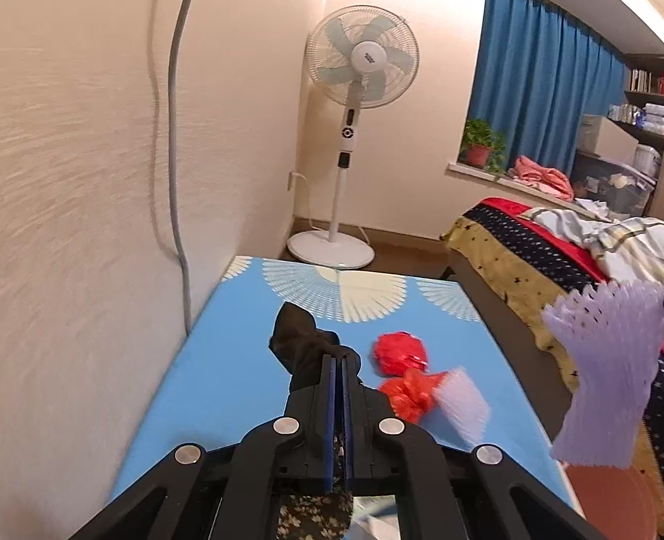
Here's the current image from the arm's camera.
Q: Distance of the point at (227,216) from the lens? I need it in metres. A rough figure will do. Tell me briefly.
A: Roughly 0.52 meters.
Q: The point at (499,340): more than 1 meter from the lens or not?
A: nope
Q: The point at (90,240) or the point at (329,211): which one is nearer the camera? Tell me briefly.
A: The point at (90,240), by the look of it.
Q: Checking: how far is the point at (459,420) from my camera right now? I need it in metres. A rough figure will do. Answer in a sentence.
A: It's roughly 0.29 meters from the lens.
